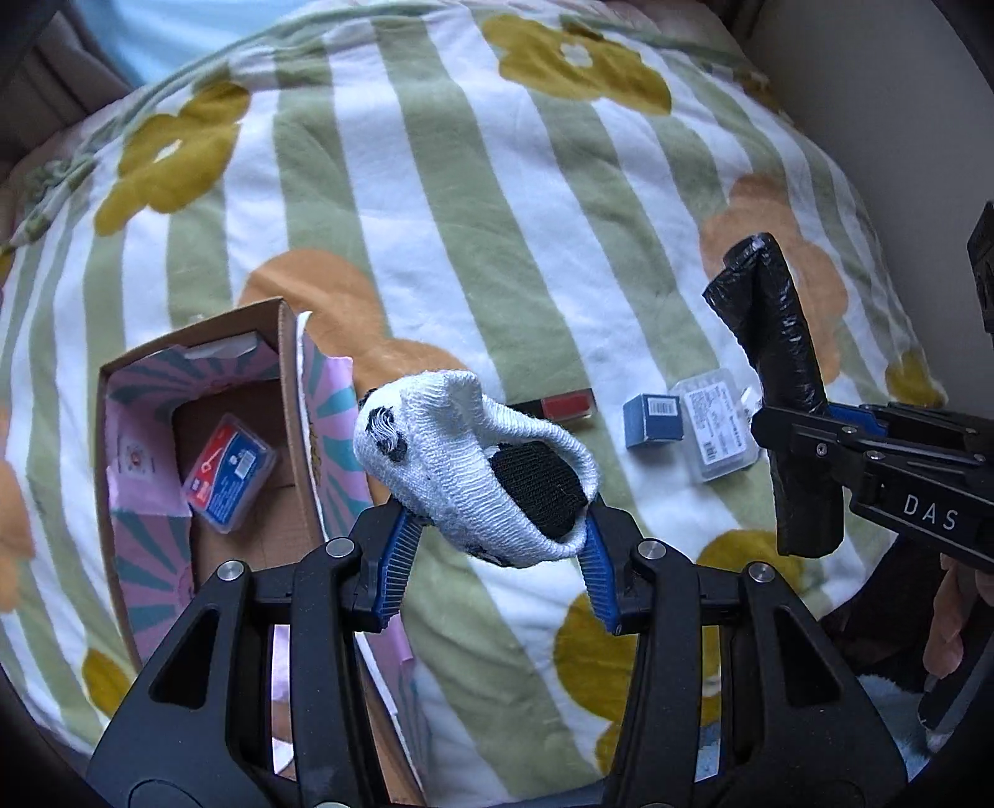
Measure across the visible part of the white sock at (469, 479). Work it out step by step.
Actual size ≈ 3.6 cm
Edges: (439, 530), (512, 410)
Size in the image = √((512 − 439)² + (530 − 410)²) = 140 px
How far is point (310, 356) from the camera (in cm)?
23.1
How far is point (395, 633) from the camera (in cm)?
22.0
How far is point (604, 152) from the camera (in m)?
0.35
